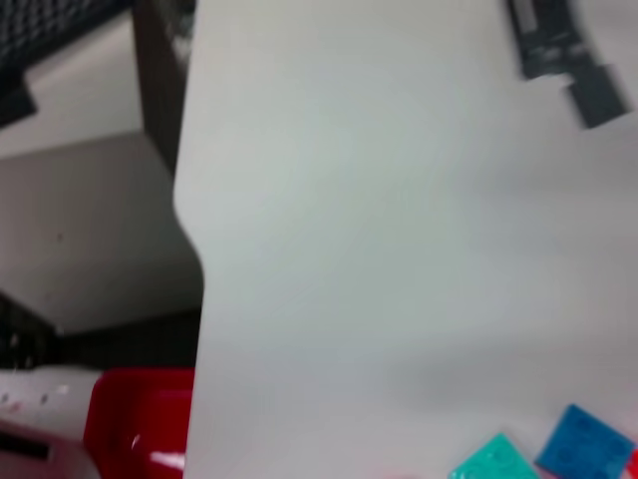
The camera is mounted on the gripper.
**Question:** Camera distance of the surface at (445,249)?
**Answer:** About 318 mm

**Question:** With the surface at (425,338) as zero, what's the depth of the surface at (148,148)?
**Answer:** About 364 mm

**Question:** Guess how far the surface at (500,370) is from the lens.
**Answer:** About 287 mm

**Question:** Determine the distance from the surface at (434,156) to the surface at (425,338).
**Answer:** About 108 mm

